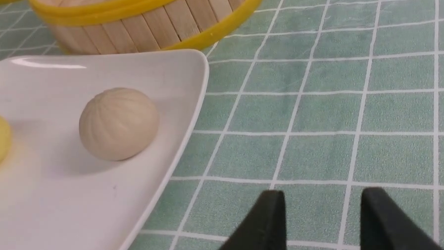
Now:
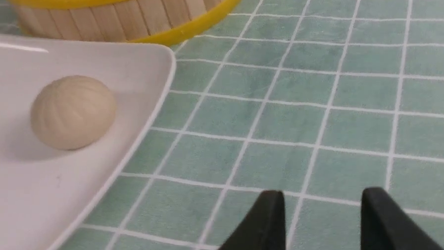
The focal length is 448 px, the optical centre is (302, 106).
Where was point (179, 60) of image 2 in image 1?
[211, 63]
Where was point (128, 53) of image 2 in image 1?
[163, 61]
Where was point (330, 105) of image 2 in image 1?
[366, 90]
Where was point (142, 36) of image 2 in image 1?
[174, 43]
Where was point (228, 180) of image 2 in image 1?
[275, 175]
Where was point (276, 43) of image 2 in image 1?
[304, 35]
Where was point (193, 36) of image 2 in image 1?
[222, 37]
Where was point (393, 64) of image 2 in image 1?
[427, 42]
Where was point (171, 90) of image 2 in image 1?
[208, 93]
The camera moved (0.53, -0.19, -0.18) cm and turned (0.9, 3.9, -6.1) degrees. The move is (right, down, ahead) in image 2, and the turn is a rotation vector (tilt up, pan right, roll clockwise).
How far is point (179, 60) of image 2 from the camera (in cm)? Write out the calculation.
In image 1: (211, 63)
Lens distortion: small
With the camera's turn undone = (211, 63) rotated by (-0.9, -3.9, 6.1) degrees = (184, 58)
Disparity in x = 184 − 179 = 5 px, too small to triangulate
Estimated depth ≈ 38.0 cm
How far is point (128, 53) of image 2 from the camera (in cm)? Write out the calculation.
In image 1: (163, 61)
Lens distortion: small
With the camera's turn undone = (163, 61) rotated by (-0.9, -3.9, 6.1) degrees = (135, 51)
Disparity in x = 135 − 128 = 7 px, too small to triangulate
Estimated depth ≈ 35.7 cm
